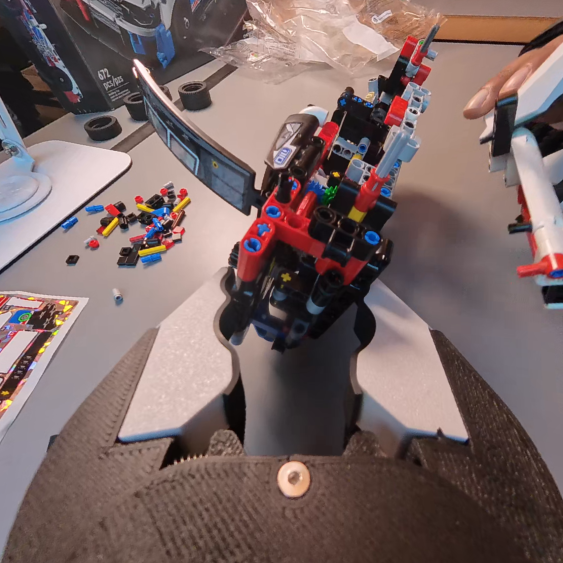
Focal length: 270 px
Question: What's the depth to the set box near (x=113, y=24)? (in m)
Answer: About 0.405 m.

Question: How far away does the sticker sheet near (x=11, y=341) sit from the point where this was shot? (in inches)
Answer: Close to 8.1 in.

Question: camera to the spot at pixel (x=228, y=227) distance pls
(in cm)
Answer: Roughly 26.2 cm from the viewpoint.

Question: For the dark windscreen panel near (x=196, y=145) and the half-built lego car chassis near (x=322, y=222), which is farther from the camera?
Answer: The farther one is the dark windscreen panel.

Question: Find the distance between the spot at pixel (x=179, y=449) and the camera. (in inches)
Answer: Depth: 2.4 in.

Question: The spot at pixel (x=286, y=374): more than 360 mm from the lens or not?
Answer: No

